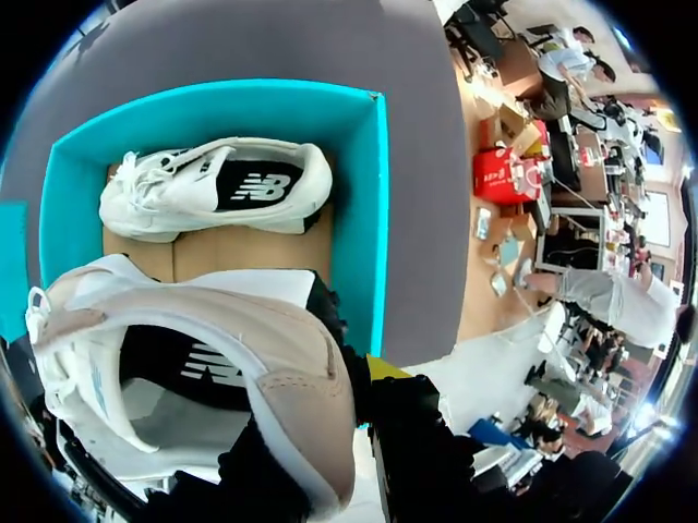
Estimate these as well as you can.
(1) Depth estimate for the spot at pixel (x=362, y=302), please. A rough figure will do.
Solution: 7 inches
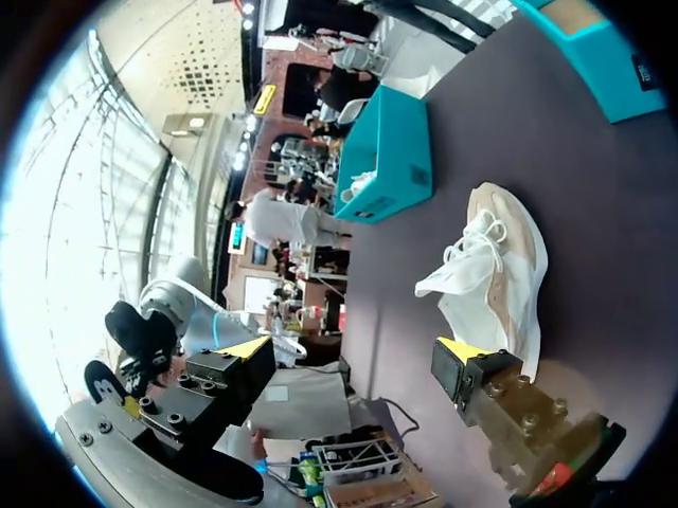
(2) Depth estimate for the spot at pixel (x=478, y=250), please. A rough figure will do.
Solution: 9 inches
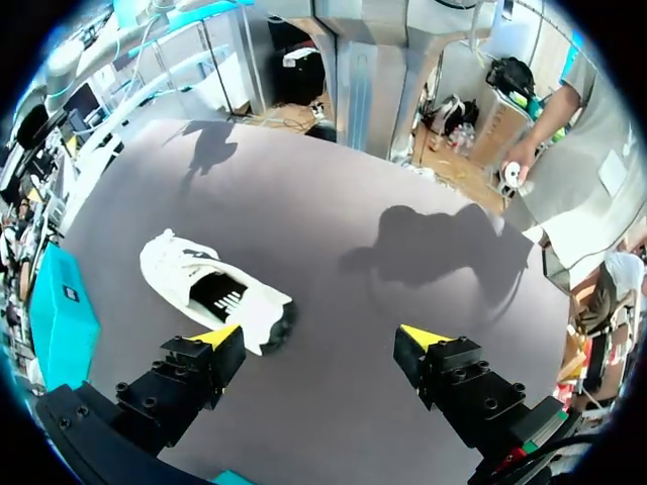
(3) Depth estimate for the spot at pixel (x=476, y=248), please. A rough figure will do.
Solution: 13 inches
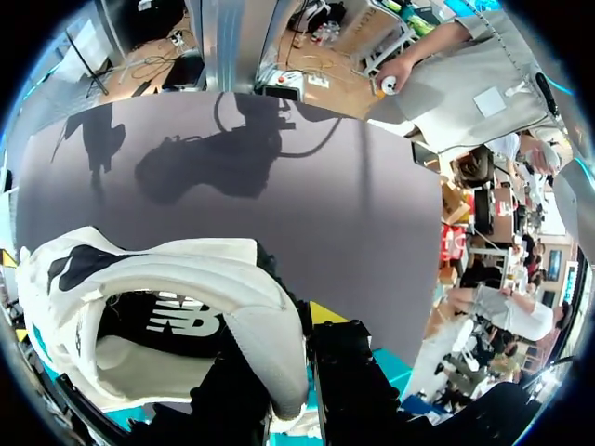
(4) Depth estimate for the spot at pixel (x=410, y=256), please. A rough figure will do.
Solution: 20 inches
